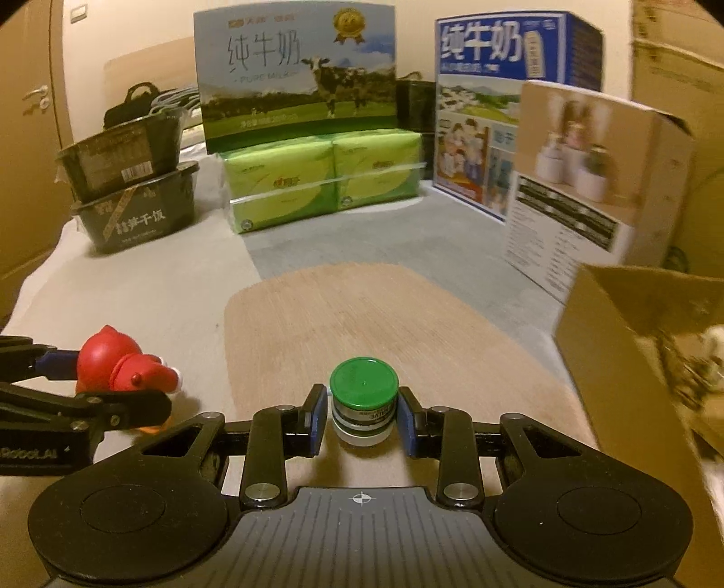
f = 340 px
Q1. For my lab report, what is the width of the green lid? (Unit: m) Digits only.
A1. 0.026

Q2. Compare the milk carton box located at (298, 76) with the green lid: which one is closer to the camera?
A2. green lid

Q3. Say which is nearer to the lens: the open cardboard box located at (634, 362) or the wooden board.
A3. open cardboard box

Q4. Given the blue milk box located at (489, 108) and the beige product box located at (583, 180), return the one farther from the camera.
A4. blue milk box

